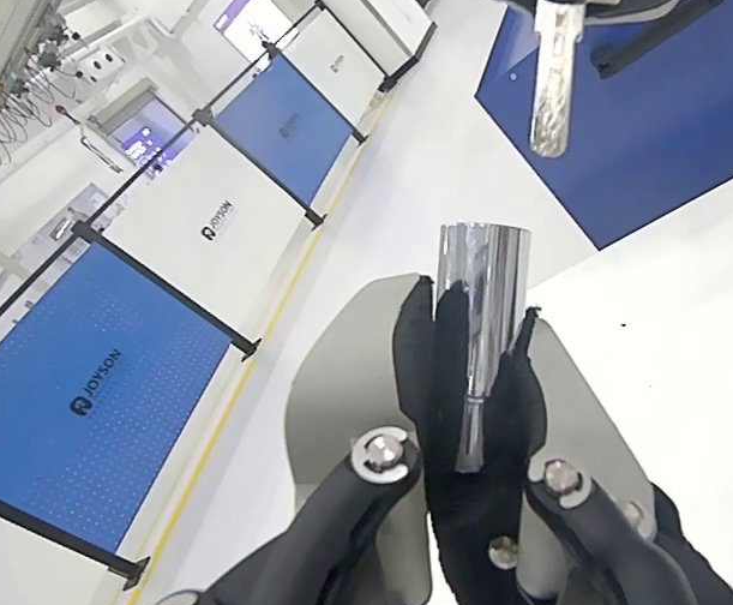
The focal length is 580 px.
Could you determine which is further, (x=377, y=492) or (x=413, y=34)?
(x=413, y=34)

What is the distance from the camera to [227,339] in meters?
3.772

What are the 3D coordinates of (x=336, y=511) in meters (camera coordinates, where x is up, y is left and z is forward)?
(-0.029, 0.004, 0.081)

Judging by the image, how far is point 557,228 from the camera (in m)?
1.954

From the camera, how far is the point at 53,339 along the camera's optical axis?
315.2 centimetres

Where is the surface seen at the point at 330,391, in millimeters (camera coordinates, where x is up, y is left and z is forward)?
(-15, 6, 101)

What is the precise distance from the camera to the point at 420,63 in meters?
6.116

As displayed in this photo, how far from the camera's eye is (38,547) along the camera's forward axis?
3.024 m

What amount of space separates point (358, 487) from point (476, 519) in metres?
0.033

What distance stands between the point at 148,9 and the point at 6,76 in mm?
1461

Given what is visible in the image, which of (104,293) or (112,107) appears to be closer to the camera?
(104,293)

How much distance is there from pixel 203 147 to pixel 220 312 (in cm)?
122.8

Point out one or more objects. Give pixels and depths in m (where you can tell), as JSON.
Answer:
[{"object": "lock", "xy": [482, 294], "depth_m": 0.115}, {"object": "key", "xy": [556, 89]}]

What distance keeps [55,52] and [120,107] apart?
2.223 ft

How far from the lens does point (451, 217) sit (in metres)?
2.753

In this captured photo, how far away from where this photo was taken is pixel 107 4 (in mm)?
5966

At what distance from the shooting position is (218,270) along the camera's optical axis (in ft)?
12.965

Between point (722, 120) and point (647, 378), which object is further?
point (722, 120)
